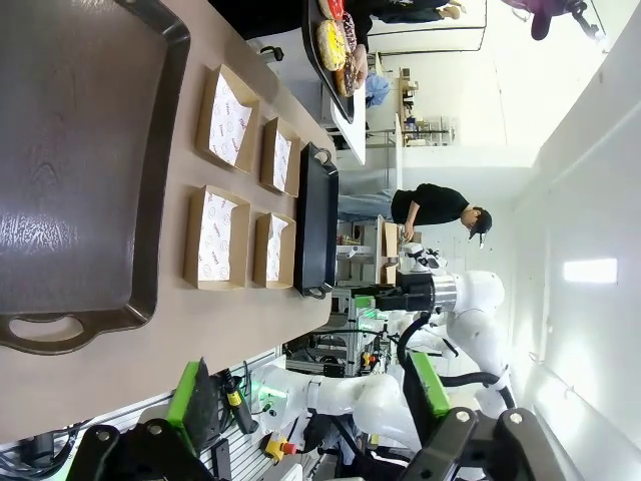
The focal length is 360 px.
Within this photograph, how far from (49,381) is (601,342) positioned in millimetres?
2884

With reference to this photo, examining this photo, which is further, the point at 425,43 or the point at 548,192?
the point at 425,43

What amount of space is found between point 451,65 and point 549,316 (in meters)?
3.915

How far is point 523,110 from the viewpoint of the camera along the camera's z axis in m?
4.242

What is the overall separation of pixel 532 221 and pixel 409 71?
8.721 feet

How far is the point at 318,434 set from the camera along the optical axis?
2418mm

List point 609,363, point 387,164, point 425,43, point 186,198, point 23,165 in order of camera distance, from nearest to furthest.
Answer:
point 23,165 < point 186,198 < point 609,363 < point 387,164 < point 425,43

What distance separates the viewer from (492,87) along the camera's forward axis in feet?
14.829

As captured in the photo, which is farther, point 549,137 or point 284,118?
point 549,137

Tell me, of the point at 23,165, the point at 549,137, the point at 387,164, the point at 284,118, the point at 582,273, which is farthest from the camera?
the point at 387,164

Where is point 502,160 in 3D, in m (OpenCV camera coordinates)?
(2.135, -0.987, 3.820)

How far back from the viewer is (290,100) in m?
0.813

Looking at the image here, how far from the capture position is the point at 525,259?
3.952 meters

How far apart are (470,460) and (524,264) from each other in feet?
14.997

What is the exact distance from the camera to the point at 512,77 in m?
4.409

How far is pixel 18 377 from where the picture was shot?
0.228 meters

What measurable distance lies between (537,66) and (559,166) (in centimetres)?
236.6

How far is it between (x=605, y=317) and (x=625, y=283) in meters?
0.359

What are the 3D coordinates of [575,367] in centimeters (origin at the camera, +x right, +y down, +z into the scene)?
(207.1, 99.2, 231.4)

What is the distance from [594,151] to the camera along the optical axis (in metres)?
2.145

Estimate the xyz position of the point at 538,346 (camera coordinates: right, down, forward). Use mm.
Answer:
(2291, 1063, 3237)

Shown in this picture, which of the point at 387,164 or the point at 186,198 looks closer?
the point at 186,198

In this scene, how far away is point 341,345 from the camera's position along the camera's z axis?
8.502ft
